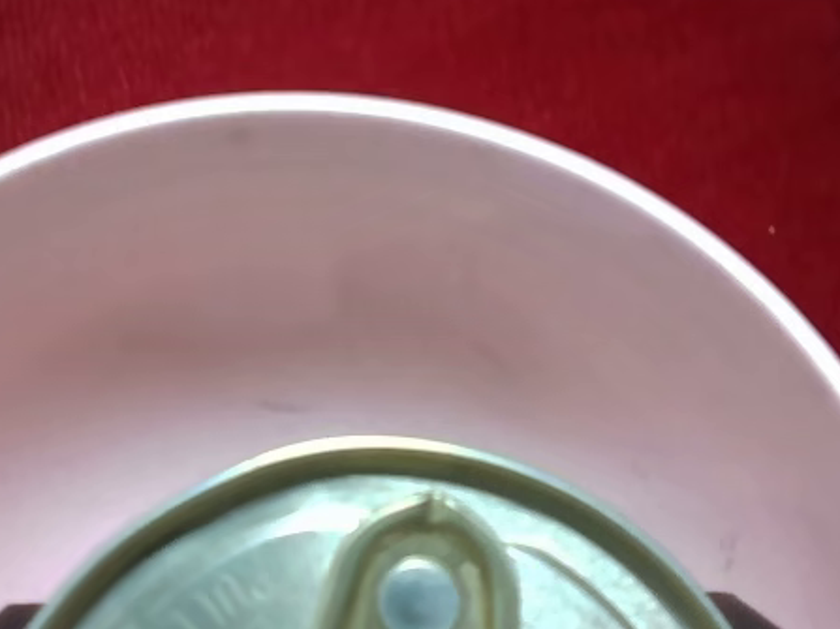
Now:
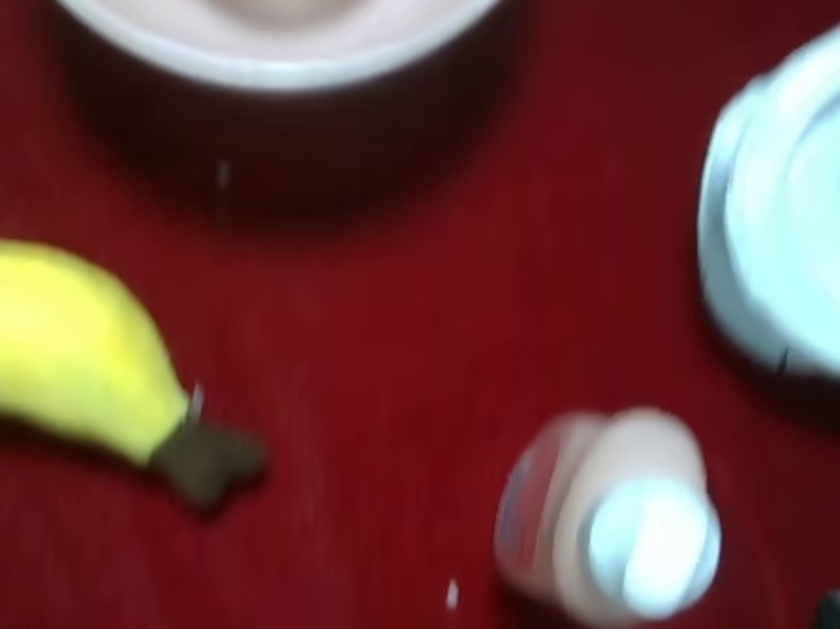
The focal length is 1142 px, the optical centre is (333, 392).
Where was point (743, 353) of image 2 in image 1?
out of view
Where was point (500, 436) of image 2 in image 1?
out of view
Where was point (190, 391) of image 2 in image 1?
out of view
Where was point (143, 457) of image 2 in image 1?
out of view
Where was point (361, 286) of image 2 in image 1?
out of view
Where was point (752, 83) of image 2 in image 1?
out of view
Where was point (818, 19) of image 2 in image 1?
out of view
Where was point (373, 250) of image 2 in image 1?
out of view
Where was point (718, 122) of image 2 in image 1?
out of view
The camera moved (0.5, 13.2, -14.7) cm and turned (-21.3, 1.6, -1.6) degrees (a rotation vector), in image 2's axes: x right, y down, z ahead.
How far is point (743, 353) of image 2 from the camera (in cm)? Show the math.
Match in image 1: out of view, so can't triangulate
Depth by eye: about 35.3 cm
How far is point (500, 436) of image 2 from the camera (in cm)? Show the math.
Match in image 1: out of view, so can't triangulate
Depth by eye: about 35.0 cm
